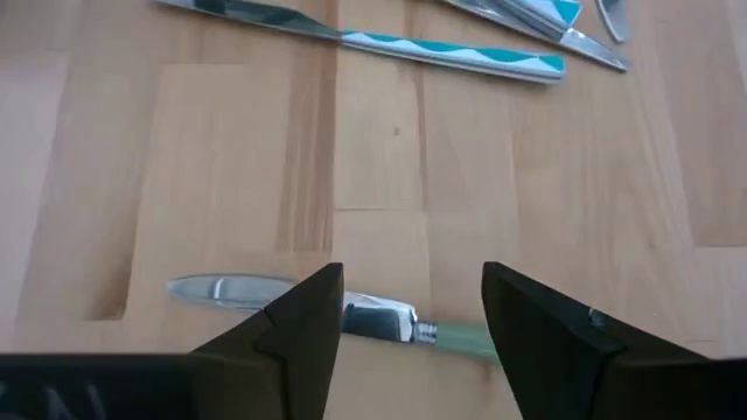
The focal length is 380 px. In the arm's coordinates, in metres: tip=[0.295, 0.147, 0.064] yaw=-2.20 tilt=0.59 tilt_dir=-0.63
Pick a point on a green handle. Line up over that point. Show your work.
Green handle: pixel (462, 338)
Spot straight below the gripper: (398, 284)
Error right in the image ≈ 0.028 m
Error up in the image ≈ -0.023 m
Image right, in the arm's axes = (cos(yaw), sin(yaw)) = (cos(-2.20), sin(-2.20)) = (-0.589, -0.808)
Image up, in the arm's axes = (-sin(yaw), cos(yaw)) = (0.808, -0.589)
Move = error right · image right + error up · image up = 0.028 · (-0.589, -0.808) + (-0.023) · (0.808, -0.589) = (-0.035, -0.009) m
New position = tip + move = (0.295, 0.147) + (-0.035, -0.009) = (0.260, 0.138) m
Distance to move = √((-0.035)² + (-0.009)²) = 0.036 m
Lined up already (within 0.02 m)? 0.036 ≥ 0.02, so no
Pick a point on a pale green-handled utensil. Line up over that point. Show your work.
Pale green-handled utensil: pixel (379, 319)
Spot straight below the gripper: (398, 284)
Error right in the image ≈ -0.008 m
Error up in the image ≈ -0.014 m
Image right, in the arm's axes = (cos(yaw), sin(yaw)) = (cos(-2.20), sin(-2.20)) = (-0.589, -0.808)
Image up, in the arm's axes = (-sin(yaw), cos(yaw)) = (0.808, -0.589)
Move = error right · image right + error up · image up = -0.008 · (-0.589, -0.808) + (-0.014) · (0.808, -0.589) = (-0.007, 0.015) m
New position = tip + move = (0.295, 0.147) + (-0.007, 0.015) = (0.288, 0.162) m
Distance to move = √((-0.007)² + 0.015²) = 0.017 m
Lined up already (within 0.02 m)? 0.017 < 0.02, so yes
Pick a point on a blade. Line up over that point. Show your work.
Blade: pixel (286, 22)
Spot straight below the gripper: (398, 284)
Error right in the image ≈ -0.058 m
Error up in the image ≈ 0.136 m
Image right, in the arm's axes = (cos(yaw), sin(yaw)) = (cos(-2.20), sin(-2.20)) = (-0.589, -0.808)
Image up, in the arm's axes = (-sin(yaw), cos(yaw)) = (0.808, -0.589)
Move = error right · image right + error up · image up = -0.058 · (-0.589, -0.808) + 0.136 · (0.808, -0.589) = (0.144, -0.033) m
New position = tip + move = (0.295, 0.147) + (0.144, -0.033) = (0.439, 0.114) m
Distance to move = √(0.144² + (-0.033)²) = 0.148 m
Lined up already (within 0.02 m)? 0.148 ≥ 0.02, so no
